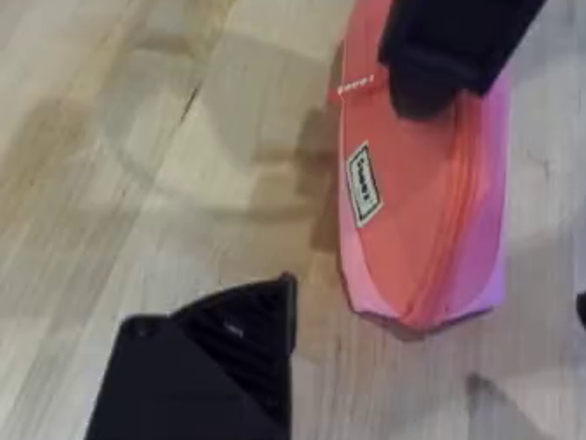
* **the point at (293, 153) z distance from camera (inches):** 14
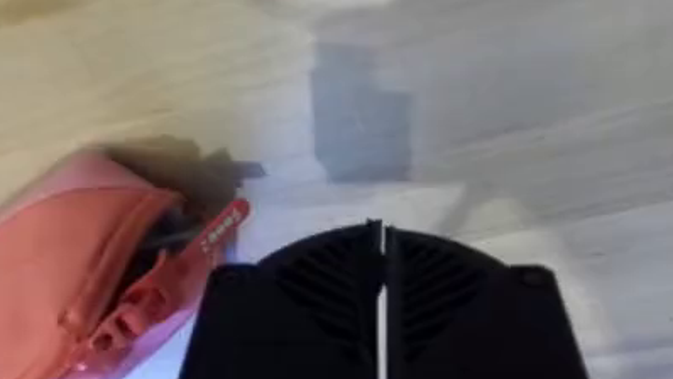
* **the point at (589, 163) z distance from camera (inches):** 9
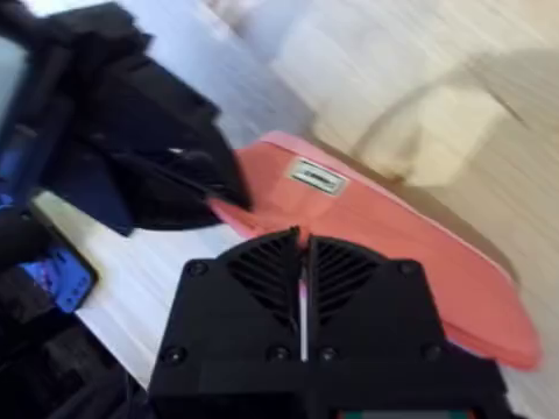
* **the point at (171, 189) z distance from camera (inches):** 10
